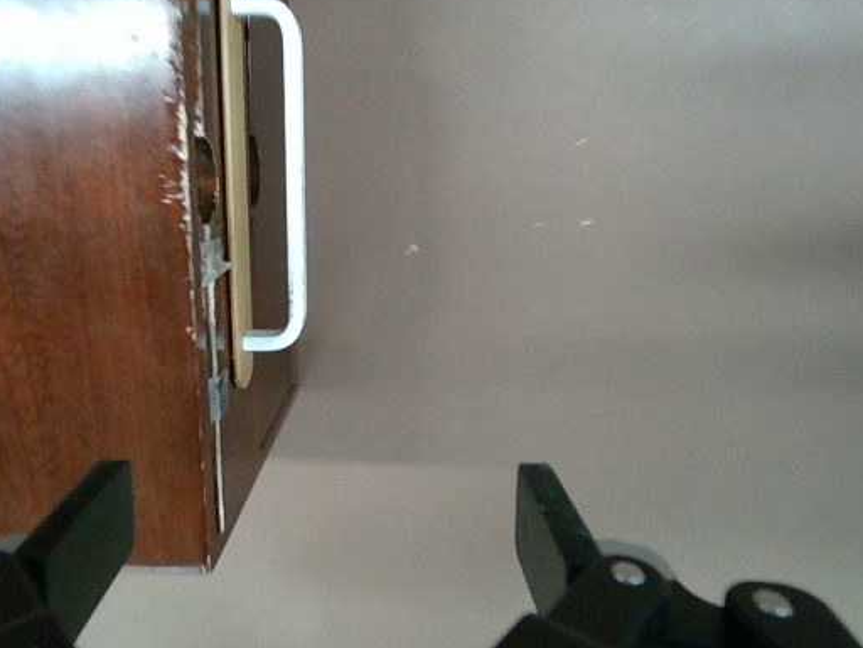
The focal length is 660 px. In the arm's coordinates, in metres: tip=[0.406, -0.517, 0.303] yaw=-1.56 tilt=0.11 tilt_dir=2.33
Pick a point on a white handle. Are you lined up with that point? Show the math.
White handle: at (268, 7)
Spot straight below the gripper: (387, 267)
Error right in the image: about -0.041 m
Error up in the image: about 0.149 m
Image right, in the arm's axes = (cos(yaw), sin(yaw)) = (cos(-1.56), sin(-1.56)) = (0.011, -1.000)
Image up, in the arm's axes = (-sin(yaw), cos(yaw)) = (1.000, 0.011)
Move = error right * image right + error up * image up = -0.041 * (0.011, -1.000) + 0.149 * (1.000, 0.011) = (0.149, 0.043) m
Goal = tip + move = (0.406, -0.517) + (0.149, 0.043) = (0.555, -0.474) m
Length of the move = sqrt(0.149^2 + 0.043^2) = 0.155 m
Lined up (within 0.02 m)? 0.155 >= 0.02, so no
